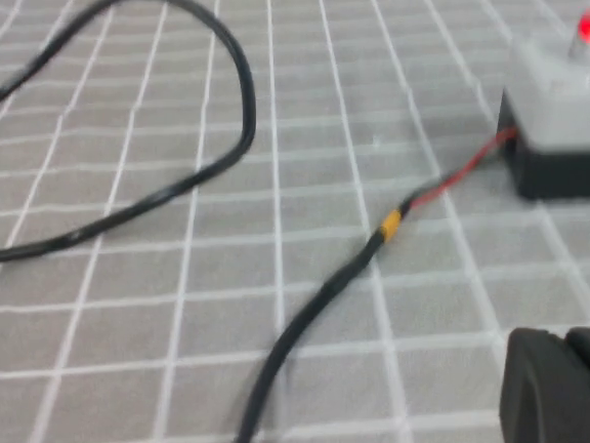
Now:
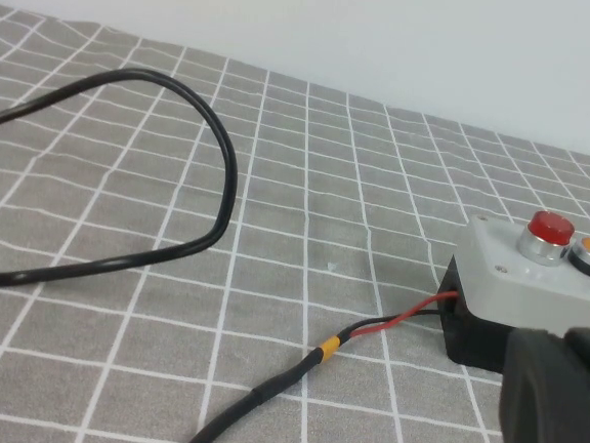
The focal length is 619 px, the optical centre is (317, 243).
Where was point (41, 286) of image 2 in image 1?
[100, 240]
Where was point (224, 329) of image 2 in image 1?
[283, 234]
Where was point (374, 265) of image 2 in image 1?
[422, 123]
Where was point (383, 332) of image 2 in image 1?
[445, 192]
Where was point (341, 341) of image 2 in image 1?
[402, 214]
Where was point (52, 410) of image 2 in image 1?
[141, 351]
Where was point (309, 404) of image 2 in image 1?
[384, 283]
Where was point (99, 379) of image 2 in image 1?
[176, 312]
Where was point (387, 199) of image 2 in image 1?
[424, 48]
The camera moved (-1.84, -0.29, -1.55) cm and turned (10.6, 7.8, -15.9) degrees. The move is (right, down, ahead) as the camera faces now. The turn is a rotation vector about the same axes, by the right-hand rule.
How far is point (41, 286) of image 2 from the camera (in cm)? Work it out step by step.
Match in image 1: (100, 240)
Lens distortion: small
Corrected for the turn = (100, 240) rotated by (-10.6, -7.8, 15.9) degrees = (-8, 281)
Parallax in x = -8 - 41 = -49 px
Pixels from centre = -8 - 317 = -325 px
Depth = (focal length * move right - pixels from centre * move ahead) / parallax = (619 * (-1.84) - (-325) * (-1.55)) / (-49) = (-1138.96 - 503.75) / (-49) = -1642.71 / (-49) = 33.5 cm
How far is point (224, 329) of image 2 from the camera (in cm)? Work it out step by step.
Match in image 1: (283, 234)
Lens distortion: small
Corrected for the turn = (283, 234) rotated by (-10.6, -7.8, 15.9) degrees = (185, 328)
Parallax in x = 185 - 224 = -39 px
Pixels from centre = 185 - 317 = -132 px
Depth = (focal length * move right - pixels from centre * move ahead) / parallax = (619 * (-1.84) - (-132) * (-1.55)) / (-39) = (-1138.96 - 204.6) / (-39) = -1343.56 / (-39) = 34.5 cm
